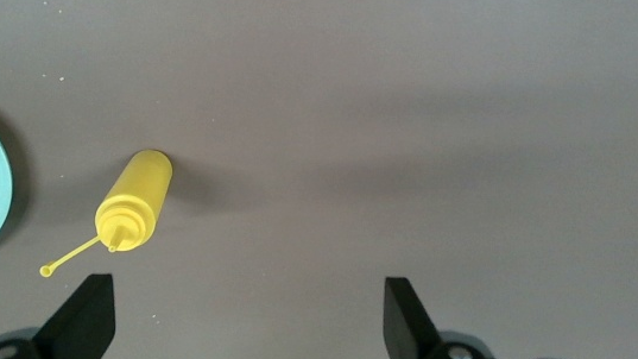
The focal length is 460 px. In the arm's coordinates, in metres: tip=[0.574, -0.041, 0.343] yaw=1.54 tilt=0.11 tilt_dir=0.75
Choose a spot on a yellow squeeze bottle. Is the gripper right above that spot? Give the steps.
Yellow squeeze bottle: pixel (136, 201)
Going straight down, the gripper lands at: (246, 114)
Error right in the image ~ -0.093 m
Error up in the image ~ -0.047 m
Image right, in the arm's axes = (cos(yaw), sin(yaw)) = (cos(1.54), sin(1.54)) = (0.031, 1.000)
Image up, in the arm's axes = (-sin(yaw), cos(yaw)) = (-1.000, 0.031)
Move = error right * image right + error up * image up = -0.093 * (0.031, 1.000) + (-0.047) * (-1.000, 0.031) = (0.044, -0.094) m
New position = tip + move = (0.574, -0.041) + (0.044, -0.094) = (0.618, -0.135) m
Length of the move = sqrt(0.044**2 + (-0.094)**2) = 0.104 m
Lined up (within 0.02 m)? 0.104 >= 0.02, so no
